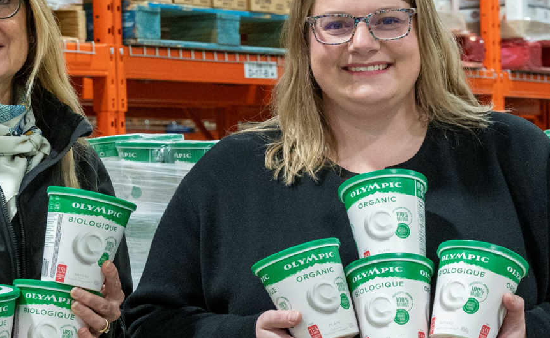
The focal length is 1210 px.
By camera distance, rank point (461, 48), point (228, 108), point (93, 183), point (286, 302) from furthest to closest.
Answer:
point (228, 108) > point (461, 48) > point (93, 183) > point (286, 302)

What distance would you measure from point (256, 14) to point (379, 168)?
323 centimetres

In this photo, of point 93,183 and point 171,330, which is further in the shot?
point 93,183

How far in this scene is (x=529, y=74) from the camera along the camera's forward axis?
6449 mm

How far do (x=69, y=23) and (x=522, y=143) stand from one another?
3.03m

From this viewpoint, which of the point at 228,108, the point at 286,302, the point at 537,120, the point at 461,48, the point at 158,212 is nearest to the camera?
the point at 286,302

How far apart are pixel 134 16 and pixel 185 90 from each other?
2.28 ft

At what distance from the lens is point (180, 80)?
16.7 ft

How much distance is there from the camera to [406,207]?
71.9 inches

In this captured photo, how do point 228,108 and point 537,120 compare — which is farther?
point 537,120

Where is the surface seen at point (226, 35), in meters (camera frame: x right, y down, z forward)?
(-0.20, -0.55, 5.09)

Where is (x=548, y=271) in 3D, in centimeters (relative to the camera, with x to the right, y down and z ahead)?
(44, 17, 193)

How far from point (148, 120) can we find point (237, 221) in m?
9.13

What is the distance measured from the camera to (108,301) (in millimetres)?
2145

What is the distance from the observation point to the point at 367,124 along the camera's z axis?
202cm

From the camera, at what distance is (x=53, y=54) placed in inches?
92.2

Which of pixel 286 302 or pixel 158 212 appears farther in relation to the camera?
pixel 158 212

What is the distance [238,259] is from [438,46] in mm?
488

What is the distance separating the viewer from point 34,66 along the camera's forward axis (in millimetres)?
2304

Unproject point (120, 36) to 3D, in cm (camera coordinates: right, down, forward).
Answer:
(-60, -52, 489)

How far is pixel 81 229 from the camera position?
2.10 metres

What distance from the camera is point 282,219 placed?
192cm

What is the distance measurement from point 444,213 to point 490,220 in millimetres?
76
